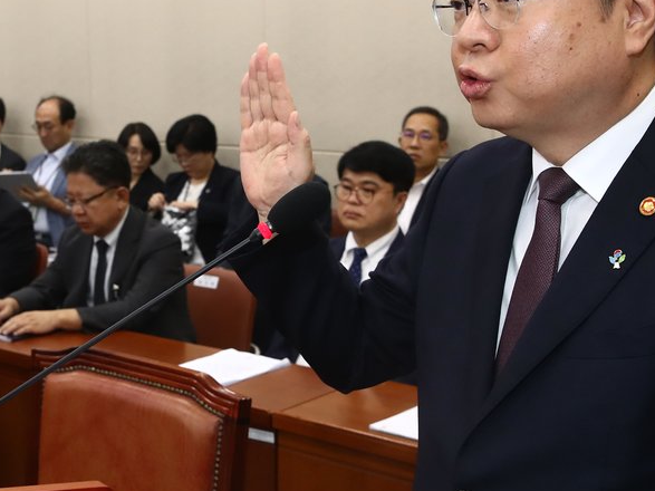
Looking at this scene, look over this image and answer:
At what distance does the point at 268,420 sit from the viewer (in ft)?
8.37

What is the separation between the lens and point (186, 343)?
3377mm

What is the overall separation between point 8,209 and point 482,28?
382 cm

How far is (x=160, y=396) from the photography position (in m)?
1.88

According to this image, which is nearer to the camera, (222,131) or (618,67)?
(618,67)

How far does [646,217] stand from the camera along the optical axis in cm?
116

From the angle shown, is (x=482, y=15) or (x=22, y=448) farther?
(x=22, y=448)

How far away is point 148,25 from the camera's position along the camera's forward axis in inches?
259

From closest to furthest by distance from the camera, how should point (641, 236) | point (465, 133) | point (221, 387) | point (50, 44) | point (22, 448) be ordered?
1. point (641, 236)
2. point (221, 387)
3. point (22, 448)
4. point (465, 133)
5. point (50, 44)

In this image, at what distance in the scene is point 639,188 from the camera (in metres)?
1.17

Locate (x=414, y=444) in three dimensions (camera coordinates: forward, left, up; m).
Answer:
(2.29, -0.17, -0.40)

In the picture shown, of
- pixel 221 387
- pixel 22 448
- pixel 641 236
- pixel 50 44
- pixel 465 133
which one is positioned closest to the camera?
pixel 641 236

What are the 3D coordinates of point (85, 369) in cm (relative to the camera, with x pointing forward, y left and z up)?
(202, 45, -23)

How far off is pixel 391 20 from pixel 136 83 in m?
1.78

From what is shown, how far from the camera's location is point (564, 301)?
1148 mm

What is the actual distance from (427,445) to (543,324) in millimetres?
227

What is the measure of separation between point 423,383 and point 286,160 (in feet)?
1.01

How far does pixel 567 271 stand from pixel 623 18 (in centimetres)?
25

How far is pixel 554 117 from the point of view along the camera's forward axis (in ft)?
3.85

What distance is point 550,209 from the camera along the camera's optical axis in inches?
49.1

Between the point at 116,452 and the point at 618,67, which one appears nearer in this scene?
the point at 618,67

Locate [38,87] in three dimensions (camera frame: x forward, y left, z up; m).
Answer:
(7.17, 1.89, 1.04)

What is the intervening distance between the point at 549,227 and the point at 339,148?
4.72 metres
